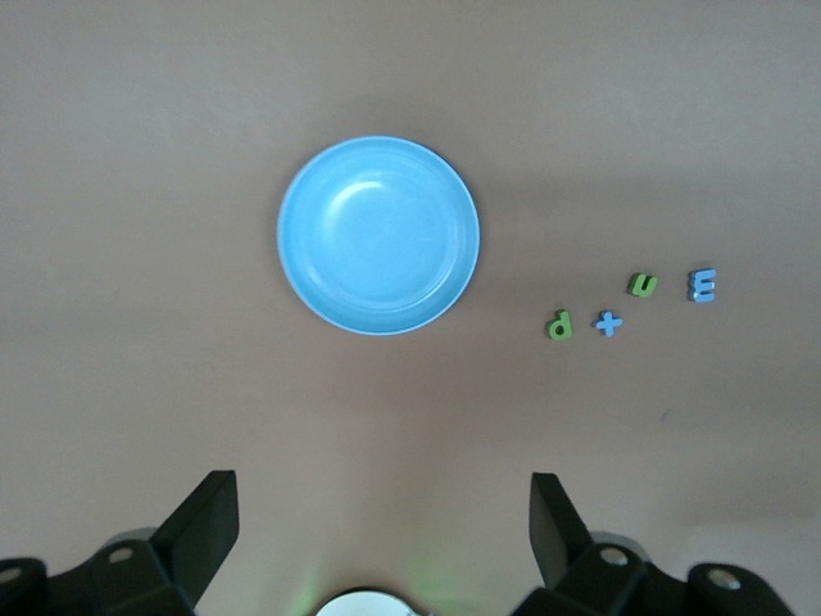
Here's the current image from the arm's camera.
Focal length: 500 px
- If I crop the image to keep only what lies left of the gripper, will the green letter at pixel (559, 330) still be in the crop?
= no
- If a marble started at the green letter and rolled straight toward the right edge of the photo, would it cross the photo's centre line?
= no
